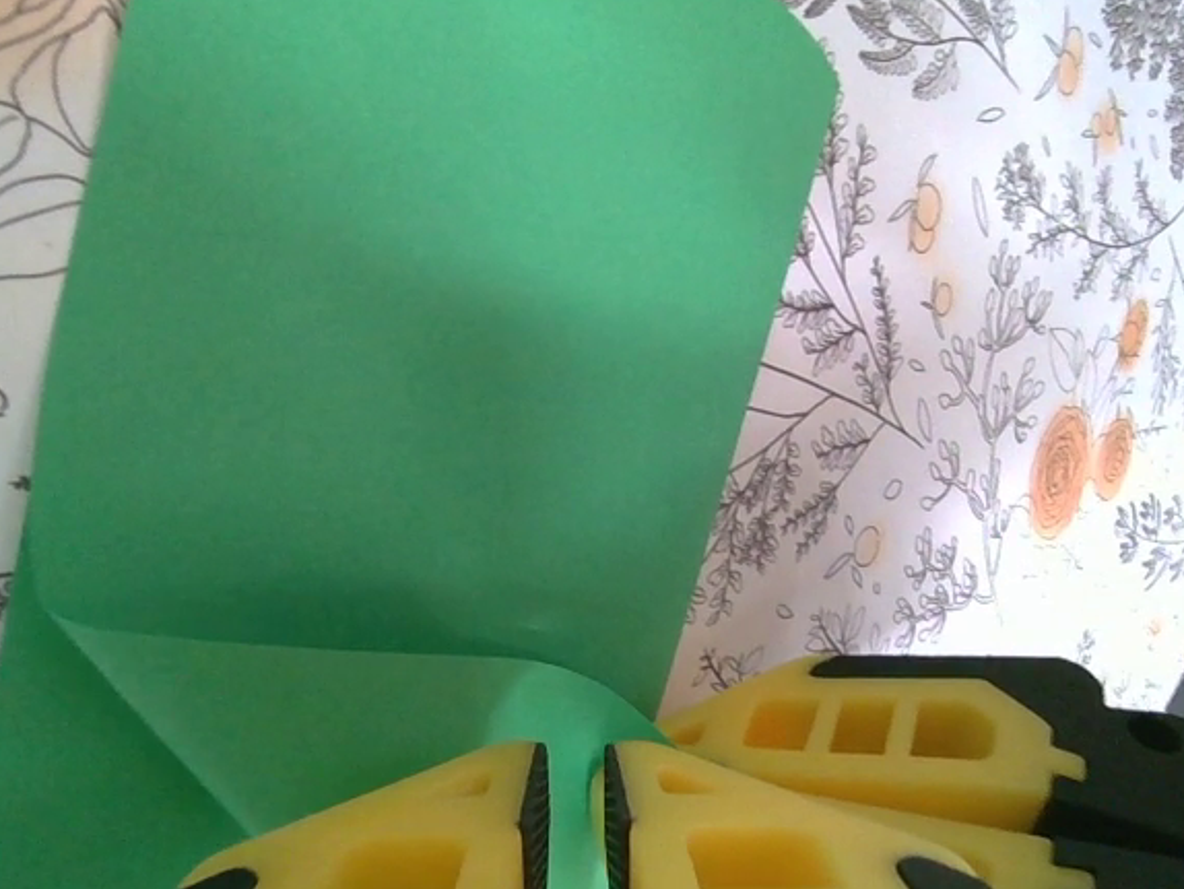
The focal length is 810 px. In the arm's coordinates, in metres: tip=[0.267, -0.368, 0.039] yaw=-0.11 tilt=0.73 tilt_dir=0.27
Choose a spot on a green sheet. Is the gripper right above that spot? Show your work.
Green sheet: at (428, 269)
Going straight down, the gripper lands at: (488, 718)
Gap right in the picture ~ -0.004 m
Gap up in the picture ~ 0.058 m
Picture right, in the arm's axes = (cos(yaw), sin(yaw)) = (cos(-0.11), sin(-0.11)) = (0.994, -0.110)
Picture up, in the arm's axes = (-sin(yaw), cos(yaw)) = (0.110, 0.994)
Move = gap right * picture right + gap up * picture up = -0.004 * (0.994, -0.110) + 0.058 * (0.110, 0.994) = (0.002, 0.058) m
Goal = tip + move = (0.267, -0.368) + (0.002, 0.058) = (0.269, -0.310) m
Length of the move = sqrt(0.002**2 + 0.058**2) = 0.058 m
Lined up (within 0.02 m)? 0.058 >= 0.02, so no
